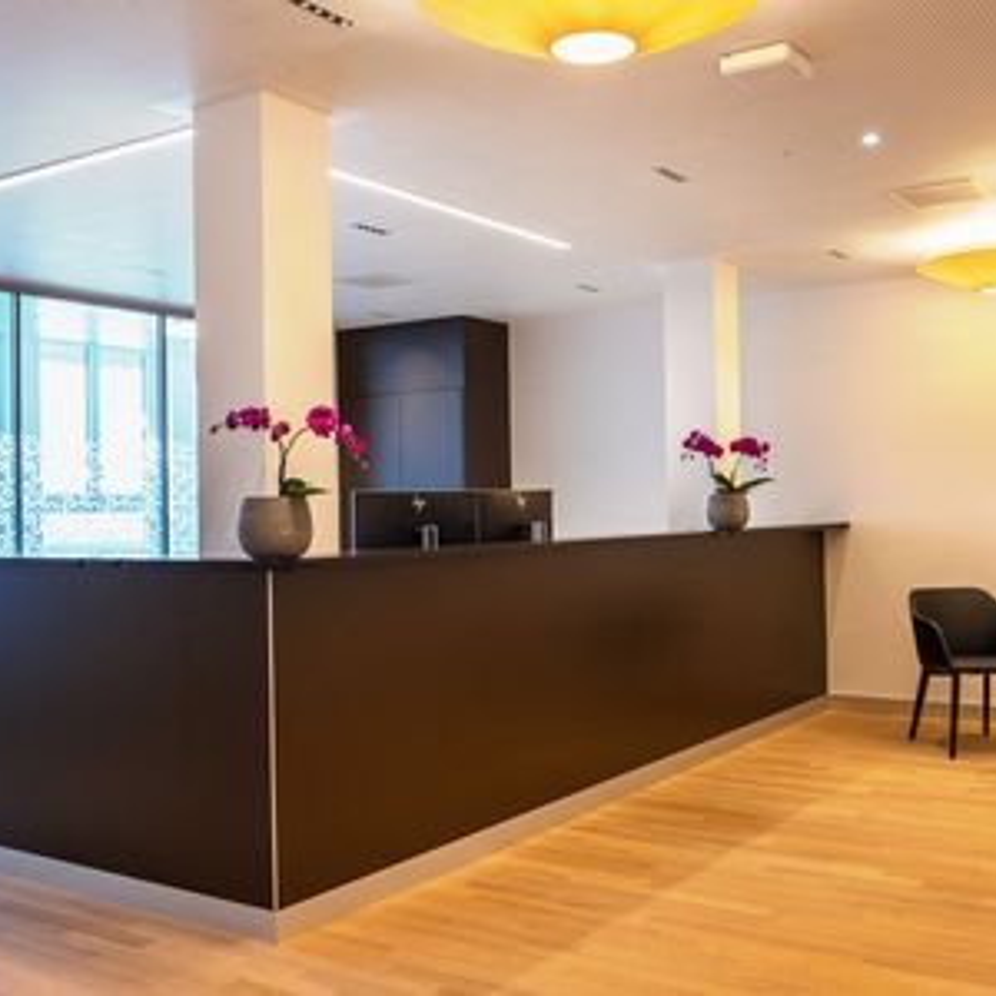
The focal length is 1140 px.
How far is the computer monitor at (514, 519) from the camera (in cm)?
571.5
